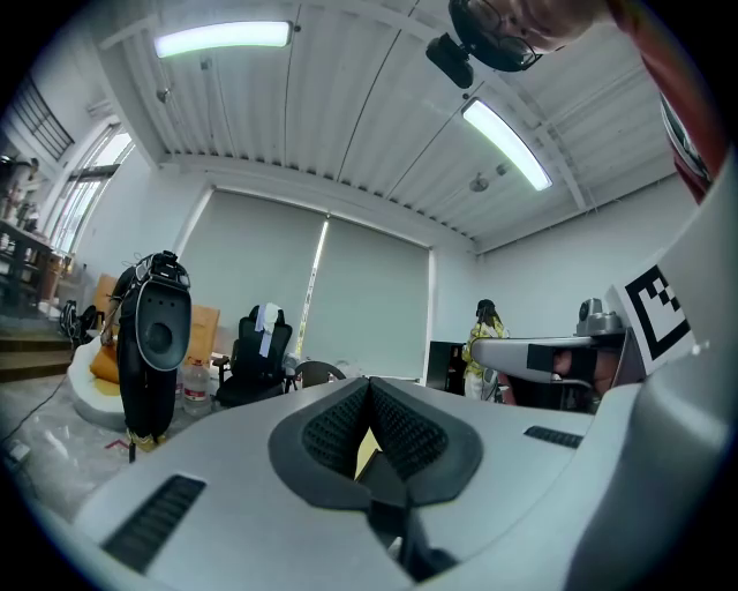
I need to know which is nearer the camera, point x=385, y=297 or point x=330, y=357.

point x=330, y=357

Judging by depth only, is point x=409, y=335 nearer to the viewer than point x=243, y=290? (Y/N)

N

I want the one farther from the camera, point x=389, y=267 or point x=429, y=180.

point x=389, y=267

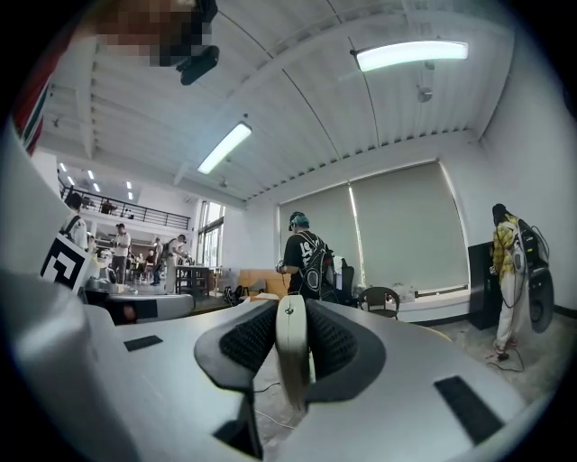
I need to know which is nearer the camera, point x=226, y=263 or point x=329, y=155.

point x=329, y=155

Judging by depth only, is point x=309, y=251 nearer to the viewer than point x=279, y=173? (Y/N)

Y

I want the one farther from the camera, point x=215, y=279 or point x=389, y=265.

point x=215, y=279

